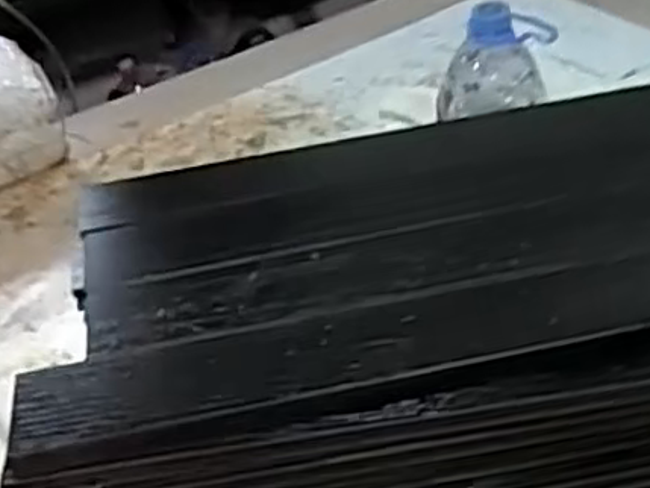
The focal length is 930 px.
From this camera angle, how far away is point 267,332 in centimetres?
42.7

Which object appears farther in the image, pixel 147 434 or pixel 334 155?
pixel 334 155

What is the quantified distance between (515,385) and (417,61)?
68.3cm

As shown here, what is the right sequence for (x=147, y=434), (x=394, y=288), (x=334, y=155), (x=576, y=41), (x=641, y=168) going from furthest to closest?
(x=576, y=41) > (x=334, y=155) > (x=641, y=168) > (x=394, y=288) > (x=147, y=434)

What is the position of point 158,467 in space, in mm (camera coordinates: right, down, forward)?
(-71, 96, 394)

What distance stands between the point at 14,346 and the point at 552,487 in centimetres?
42.7

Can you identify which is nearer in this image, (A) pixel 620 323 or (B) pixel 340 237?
(A) pixel 620 323

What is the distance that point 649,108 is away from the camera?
548 mm

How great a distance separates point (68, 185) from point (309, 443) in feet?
1.77

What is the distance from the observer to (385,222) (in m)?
0.47

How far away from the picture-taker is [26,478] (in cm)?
38.9

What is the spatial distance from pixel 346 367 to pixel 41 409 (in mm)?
132

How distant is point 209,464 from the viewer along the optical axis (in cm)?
39.5

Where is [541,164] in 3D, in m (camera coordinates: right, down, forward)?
(0.120, -0.044, 0.510)

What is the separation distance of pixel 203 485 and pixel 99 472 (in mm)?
45

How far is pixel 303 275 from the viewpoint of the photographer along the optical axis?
45.5cm

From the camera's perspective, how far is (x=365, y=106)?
0.97 m

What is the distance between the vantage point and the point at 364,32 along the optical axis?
1063mm

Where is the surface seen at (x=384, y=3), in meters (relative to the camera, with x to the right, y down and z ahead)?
(0.070, -0.283, 1.101)

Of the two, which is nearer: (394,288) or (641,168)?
(394,288)

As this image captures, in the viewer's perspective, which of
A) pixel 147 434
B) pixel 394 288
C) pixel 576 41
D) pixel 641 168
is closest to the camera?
pixel 147 434

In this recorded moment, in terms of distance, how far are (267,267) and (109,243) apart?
9.7 centimetres

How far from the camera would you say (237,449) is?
1.288 feet
